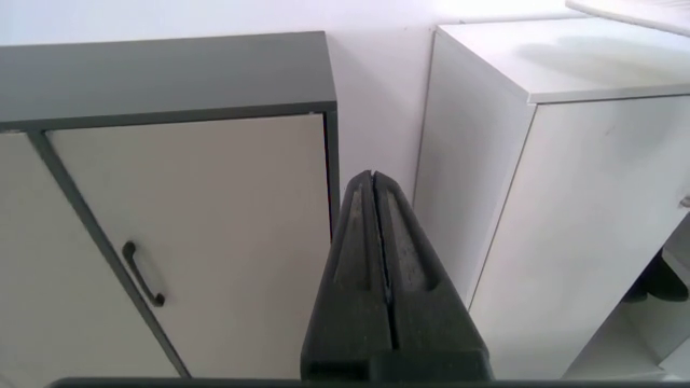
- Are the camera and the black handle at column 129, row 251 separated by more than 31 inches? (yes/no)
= no
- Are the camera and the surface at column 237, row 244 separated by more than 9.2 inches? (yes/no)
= yes
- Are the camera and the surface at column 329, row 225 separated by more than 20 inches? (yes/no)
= no
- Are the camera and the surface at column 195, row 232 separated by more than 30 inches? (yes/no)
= no
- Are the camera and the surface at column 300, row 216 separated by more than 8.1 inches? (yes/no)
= yes
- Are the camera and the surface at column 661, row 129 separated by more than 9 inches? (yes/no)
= yes
